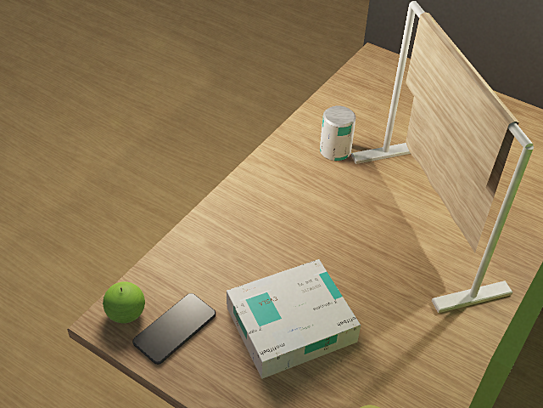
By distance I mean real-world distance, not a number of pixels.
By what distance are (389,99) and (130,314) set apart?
905mm

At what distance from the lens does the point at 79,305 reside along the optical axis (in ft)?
7.057

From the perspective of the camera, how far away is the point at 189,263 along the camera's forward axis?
1.461 metres

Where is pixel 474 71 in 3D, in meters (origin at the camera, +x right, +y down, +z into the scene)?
(0.351, -0.228, 1.249)

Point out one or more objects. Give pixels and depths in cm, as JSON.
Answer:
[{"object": "box", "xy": [292, 318], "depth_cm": 130.8}, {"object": "can", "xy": [337, 133], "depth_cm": 161.9}]

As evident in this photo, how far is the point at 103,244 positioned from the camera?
2.318 metres

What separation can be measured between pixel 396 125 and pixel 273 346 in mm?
743

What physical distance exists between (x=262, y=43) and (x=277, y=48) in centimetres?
7.2

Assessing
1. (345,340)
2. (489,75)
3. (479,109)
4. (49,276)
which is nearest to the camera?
(479,109)

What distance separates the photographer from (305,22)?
3248mm

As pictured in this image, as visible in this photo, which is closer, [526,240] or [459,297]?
[459,297]

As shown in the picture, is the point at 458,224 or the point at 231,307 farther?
the point at 458,224

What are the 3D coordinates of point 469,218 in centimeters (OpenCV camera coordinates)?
(38.2, 2.7, 139.4)

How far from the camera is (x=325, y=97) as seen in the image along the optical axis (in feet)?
6.068

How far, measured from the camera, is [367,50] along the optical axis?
6.559 feet

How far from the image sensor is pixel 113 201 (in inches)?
96.40

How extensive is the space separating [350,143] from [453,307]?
0.463 metres

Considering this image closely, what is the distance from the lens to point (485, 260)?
1325mm
